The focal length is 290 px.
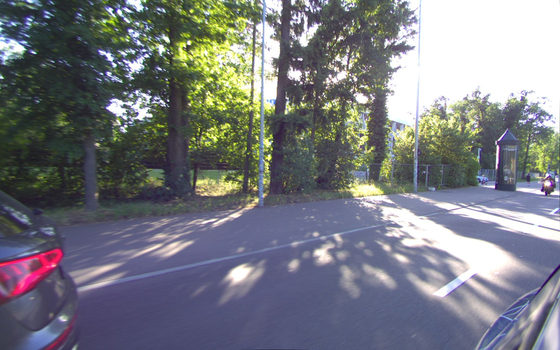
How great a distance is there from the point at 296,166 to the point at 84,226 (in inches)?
347

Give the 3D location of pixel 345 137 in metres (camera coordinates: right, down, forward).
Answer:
(4.29, -2.00, 17.86)

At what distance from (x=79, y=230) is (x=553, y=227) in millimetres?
12683

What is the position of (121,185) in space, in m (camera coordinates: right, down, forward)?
(-7.50, 0.66, 14.00)

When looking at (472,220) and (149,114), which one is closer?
(472,220)

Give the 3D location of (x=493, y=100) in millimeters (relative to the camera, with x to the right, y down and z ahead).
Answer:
(44229, -14021, 59003)

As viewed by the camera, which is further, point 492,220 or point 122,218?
point 492,220

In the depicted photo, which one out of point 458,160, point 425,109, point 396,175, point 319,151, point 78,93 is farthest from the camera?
point 425,109

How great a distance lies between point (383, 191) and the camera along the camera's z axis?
61.1ft

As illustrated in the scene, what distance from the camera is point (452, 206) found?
1299cm

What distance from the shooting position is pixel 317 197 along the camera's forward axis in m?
14.5

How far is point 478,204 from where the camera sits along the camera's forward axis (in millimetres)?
13914

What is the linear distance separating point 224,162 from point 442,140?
21722mm

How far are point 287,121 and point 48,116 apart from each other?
8648mm

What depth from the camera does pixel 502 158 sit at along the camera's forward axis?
2621 centimetres

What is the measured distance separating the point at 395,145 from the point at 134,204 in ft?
90.1

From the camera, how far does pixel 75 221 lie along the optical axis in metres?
7.97

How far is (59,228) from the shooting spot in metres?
7.42

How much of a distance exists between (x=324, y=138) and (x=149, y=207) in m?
12.1

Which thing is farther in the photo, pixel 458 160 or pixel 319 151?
pixel 458 160

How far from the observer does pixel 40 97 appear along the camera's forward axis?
310 inches

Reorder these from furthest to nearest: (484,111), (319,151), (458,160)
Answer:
(484,111) → (458,160) → (319,151)

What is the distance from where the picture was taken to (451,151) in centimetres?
2860
